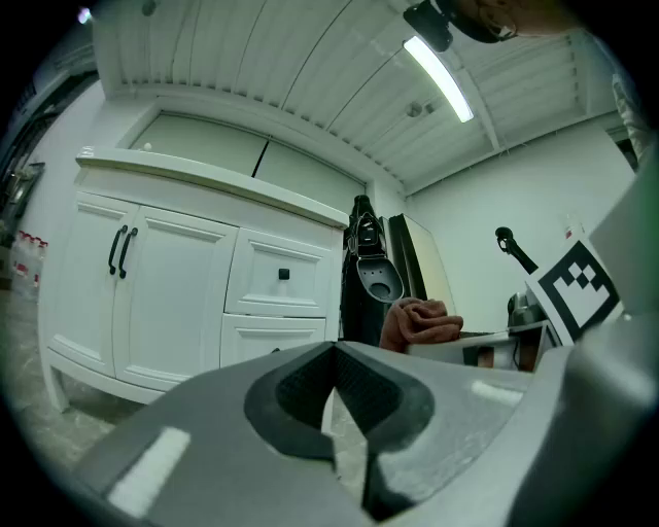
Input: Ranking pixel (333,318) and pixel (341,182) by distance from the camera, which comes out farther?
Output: pixel (341,182)
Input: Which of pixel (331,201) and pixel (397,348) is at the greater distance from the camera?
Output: pixel (331,201)
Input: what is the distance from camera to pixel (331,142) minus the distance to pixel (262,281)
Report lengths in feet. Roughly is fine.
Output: 5
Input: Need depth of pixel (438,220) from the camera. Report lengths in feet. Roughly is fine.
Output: 8
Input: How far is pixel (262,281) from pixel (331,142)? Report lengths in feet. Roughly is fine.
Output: 8
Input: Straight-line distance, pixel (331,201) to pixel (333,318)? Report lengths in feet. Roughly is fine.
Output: 7
